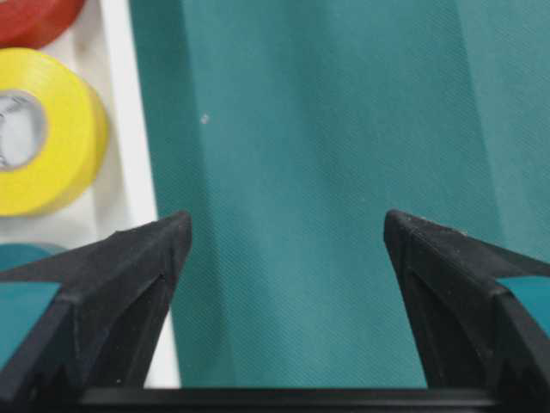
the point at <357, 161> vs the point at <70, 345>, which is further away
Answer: point at <357, 161>
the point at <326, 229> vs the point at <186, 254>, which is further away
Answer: point at <326, 229>
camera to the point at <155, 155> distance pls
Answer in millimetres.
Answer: 249
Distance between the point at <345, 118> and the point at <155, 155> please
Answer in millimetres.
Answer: 87
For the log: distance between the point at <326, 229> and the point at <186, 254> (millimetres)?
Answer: 86
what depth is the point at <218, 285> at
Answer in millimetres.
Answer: 238
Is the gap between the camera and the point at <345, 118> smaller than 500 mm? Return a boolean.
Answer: true
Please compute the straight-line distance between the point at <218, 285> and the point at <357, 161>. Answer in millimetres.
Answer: 81
